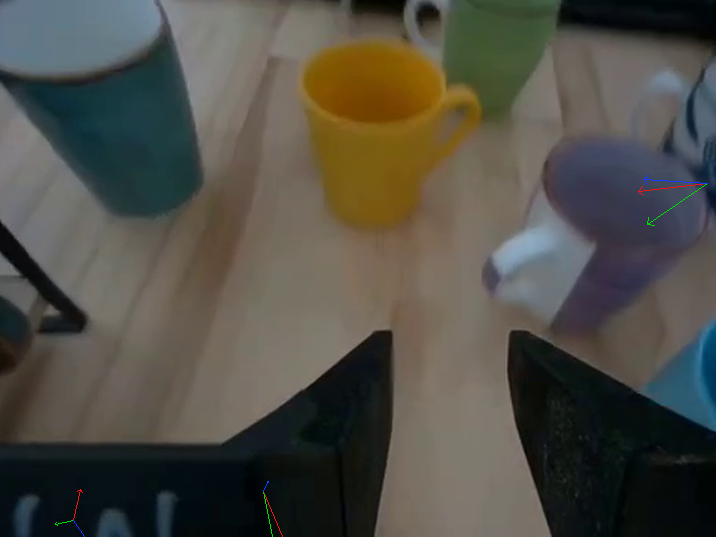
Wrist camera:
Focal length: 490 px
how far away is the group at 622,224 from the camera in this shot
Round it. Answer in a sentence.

Seen from the camera, the group at 622,224 lies at a depth of 12 inches.

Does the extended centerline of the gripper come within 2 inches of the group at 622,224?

no

